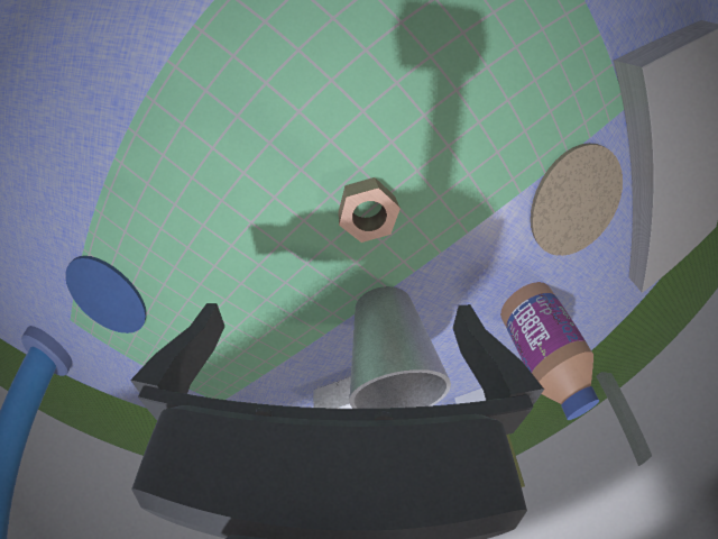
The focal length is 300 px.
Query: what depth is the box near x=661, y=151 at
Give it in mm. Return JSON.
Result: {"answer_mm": 135}
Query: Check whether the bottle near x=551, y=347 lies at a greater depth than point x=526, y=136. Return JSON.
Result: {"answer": true}
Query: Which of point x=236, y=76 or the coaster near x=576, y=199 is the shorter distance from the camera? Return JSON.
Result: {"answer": "point x=236, y=76"}
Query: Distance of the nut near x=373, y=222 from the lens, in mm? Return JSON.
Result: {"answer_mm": 187}
